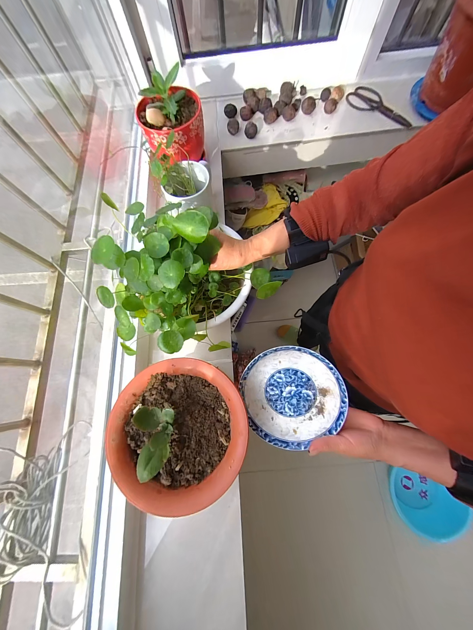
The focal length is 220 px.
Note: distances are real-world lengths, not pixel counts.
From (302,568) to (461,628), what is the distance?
68.4cm

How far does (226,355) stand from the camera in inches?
18.33

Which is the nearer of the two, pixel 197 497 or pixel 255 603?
pixel 197 497

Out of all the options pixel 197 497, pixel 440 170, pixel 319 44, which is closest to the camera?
pixel 440 170

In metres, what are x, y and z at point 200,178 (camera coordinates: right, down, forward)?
(-0.082, -0.310, 0.504)

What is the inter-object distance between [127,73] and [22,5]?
332 millimetres

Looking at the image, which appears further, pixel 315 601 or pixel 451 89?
pixel 315 601

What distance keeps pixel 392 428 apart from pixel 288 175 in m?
0.85

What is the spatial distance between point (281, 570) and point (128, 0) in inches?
88.79

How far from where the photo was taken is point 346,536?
1260 mm

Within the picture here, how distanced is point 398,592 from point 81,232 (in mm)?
2065

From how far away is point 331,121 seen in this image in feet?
2.04

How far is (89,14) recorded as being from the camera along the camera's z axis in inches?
20.44

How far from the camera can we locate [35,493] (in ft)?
1.43

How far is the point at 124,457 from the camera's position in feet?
0.99

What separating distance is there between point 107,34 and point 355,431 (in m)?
0.99

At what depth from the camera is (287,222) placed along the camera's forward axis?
368 mm

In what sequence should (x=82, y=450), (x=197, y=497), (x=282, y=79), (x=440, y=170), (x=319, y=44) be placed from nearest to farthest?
(x=440, y=170) → (x=197, y=497) → (x=82, y=450) → (x=319, y=44) → (x=282, y=79)

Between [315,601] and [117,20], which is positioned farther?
[315,601]

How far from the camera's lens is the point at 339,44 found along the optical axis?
0.64m

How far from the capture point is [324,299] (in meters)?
0.69

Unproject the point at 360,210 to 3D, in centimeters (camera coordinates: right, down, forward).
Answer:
(18.8, -15.8, 33.7)

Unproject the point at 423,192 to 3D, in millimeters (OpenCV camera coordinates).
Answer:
(214, -140, 254)
